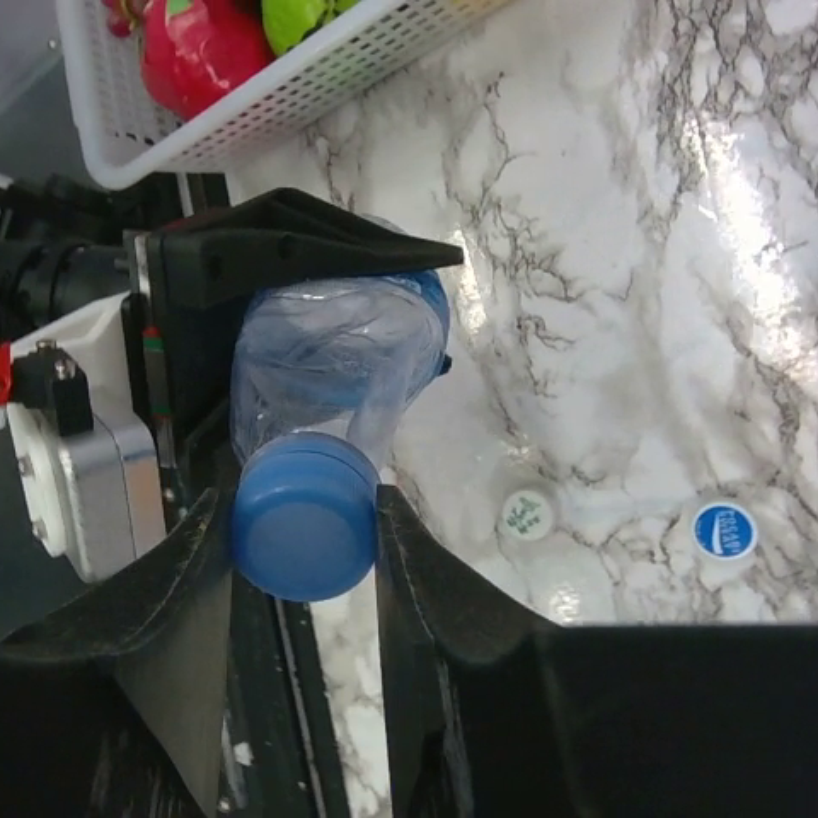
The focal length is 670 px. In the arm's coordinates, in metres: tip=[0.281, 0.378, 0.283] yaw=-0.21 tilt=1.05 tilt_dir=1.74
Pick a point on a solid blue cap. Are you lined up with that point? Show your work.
Solid blue cap: at (305, 508)
Going straight down, the gripper lands at: (584, 470)
Gap right in the picture ~ 0.009 m, ignoring height (the point only appears left of the landing spot because of the viewpoint)
Gap up in the picture ~ -0.001 m
Picture right, in the arm's axes = (cos(yaw), sin(yaw)) = (cos(-0.21), sin(-0.21)) = (0.978, -0.208)
Picture up, in the arm's axes = (-sin(yaw), cos(yaw)) = (0.208, 0.978)
Move = gap right * picture right + gap up * picture up = 0.009 * (0.978, -0.208) + (-0.001) * (0.208, 0.978) = (0.009, -0.003) m
Target = tip + move = (0.281, 0.378) + (0.009, -0.003) = (0.290, 0.375) m
Length of the move = sqrt(0.009**2 + (-0.003)**2) = 0.009 m
Lined up (within 0.02 m)? 0.009 < 0.02, so yes
